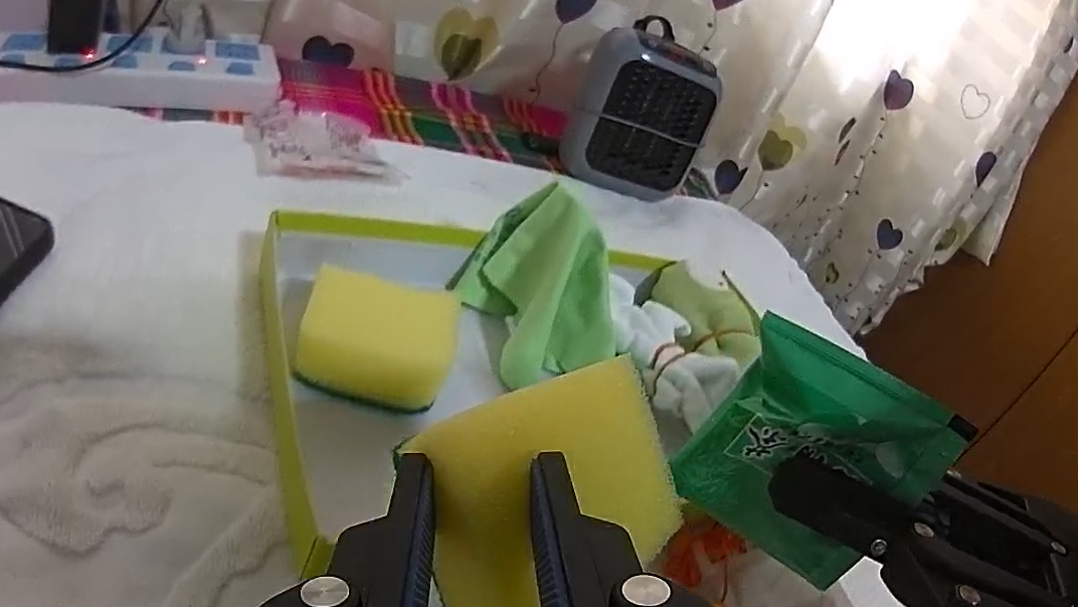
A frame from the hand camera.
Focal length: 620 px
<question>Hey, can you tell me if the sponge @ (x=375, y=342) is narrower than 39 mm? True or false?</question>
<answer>false</answer>
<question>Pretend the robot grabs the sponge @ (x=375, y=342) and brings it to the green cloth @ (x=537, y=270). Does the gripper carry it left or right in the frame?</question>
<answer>right</answer>
